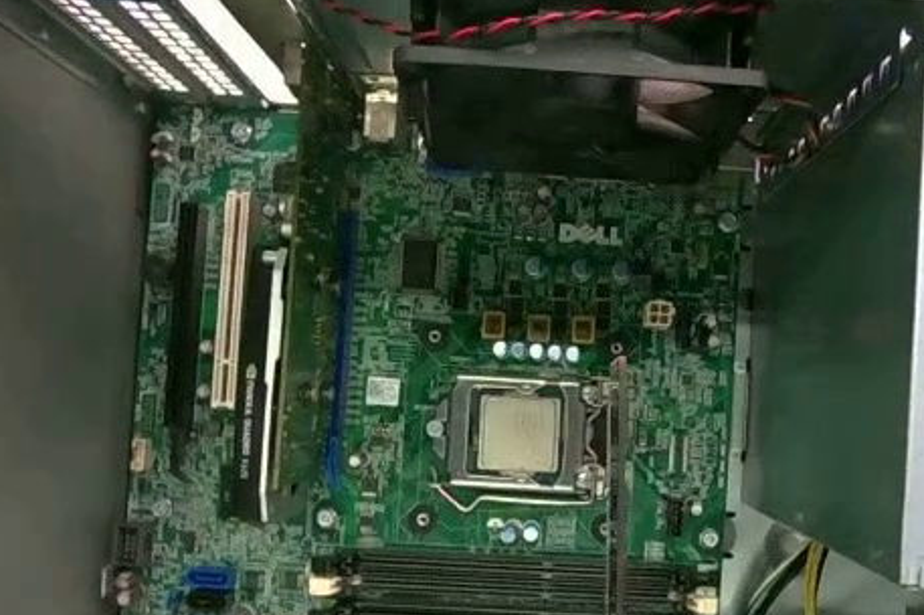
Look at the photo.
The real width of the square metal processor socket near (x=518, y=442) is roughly 3.2 centimetres.
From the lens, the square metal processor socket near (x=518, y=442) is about 32.6 centimetres away.
